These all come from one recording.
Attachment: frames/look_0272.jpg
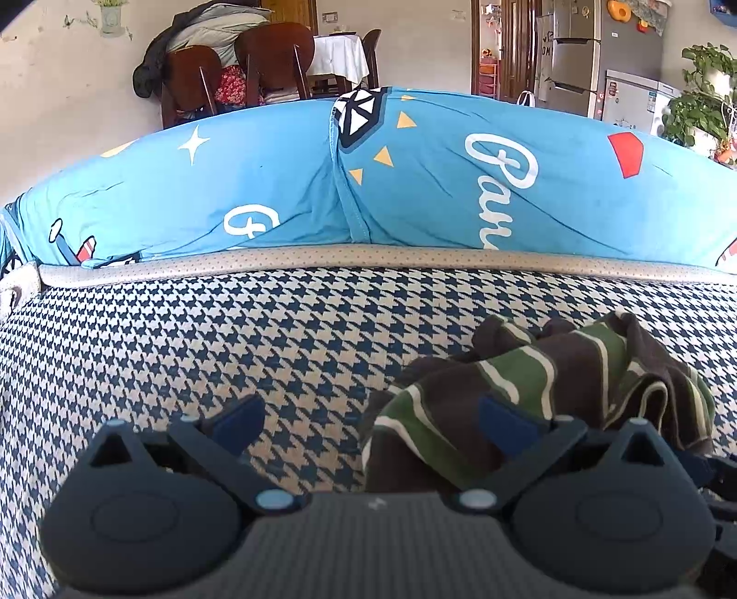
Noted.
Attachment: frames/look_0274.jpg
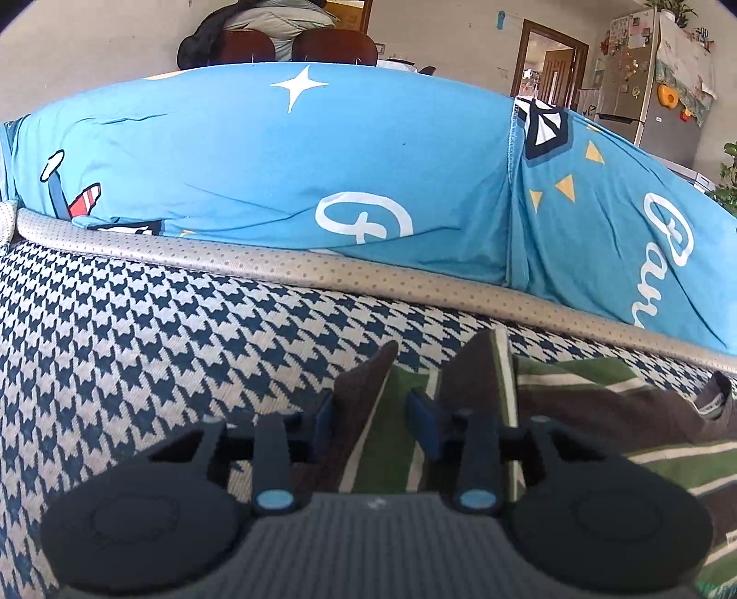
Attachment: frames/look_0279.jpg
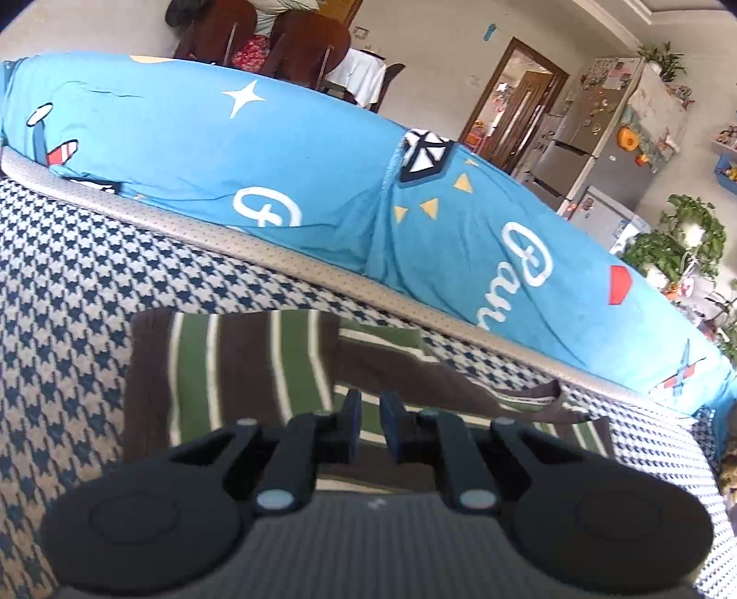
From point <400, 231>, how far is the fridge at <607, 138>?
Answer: 2226mm.
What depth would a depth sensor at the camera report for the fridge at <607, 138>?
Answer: 1622mm.
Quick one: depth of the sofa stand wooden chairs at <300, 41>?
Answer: 1083mm.
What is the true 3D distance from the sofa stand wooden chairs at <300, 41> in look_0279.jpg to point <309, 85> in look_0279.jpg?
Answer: 218mm.
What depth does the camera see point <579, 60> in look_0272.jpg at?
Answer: 1425mm.
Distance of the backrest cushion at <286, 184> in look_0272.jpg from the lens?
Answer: 354mm.
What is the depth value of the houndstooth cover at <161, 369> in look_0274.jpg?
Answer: 166mm.
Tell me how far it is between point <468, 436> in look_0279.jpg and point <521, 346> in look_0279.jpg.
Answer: 363mm.
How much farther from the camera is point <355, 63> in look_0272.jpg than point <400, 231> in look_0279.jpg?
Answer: 1069mm.
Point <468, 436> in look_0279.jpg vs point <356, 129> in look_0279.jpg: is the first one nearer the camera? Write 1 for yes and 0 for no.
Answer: 1
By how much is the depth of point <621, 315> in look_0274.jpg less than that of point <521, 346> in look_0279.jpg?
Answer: 144mm.
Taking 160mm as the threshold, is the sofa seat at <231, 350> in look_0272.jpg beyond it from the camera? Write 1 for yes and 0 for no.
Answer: 1
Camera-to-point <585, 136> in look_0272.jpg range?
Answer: 301mm.
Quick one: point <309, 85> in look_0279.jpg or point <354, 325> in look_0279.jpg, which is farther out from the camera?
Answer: Point <309, 85> in look_0279.jpg.
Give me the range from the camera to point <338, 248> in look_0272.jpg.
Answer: 368mm.
